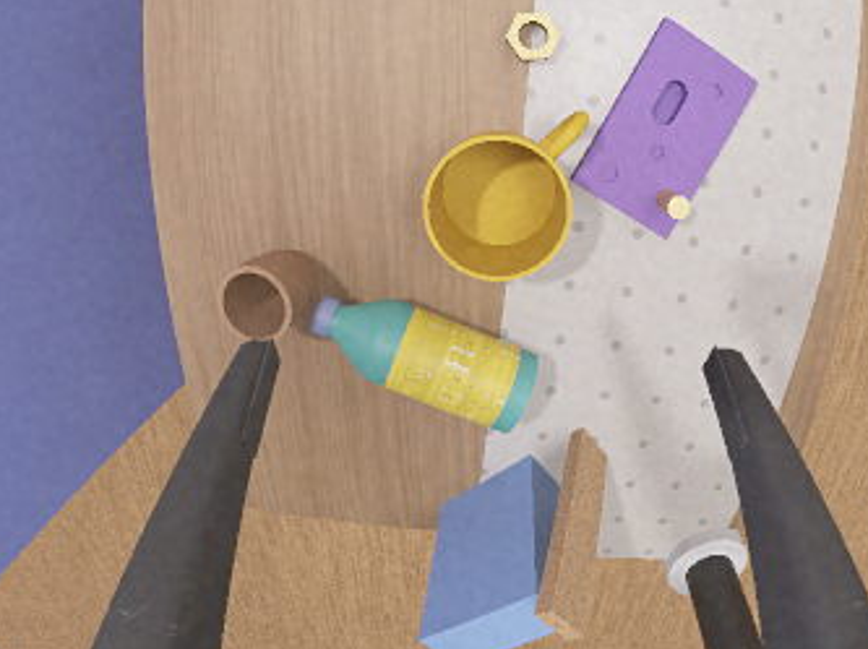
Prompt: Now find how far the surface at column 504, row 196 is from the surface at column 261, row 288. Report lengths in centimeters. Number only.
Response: 20

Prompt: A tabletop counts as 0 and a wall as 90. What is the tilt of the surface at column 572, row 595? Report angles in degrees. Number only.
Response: 76

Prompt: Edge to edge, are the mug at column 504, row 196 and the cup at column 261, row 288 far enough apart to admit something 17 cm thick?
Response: No.

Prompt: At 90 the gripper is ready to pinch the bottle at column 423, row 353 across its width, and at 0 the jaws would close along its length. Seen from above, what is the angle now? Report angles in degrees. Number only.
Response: 20

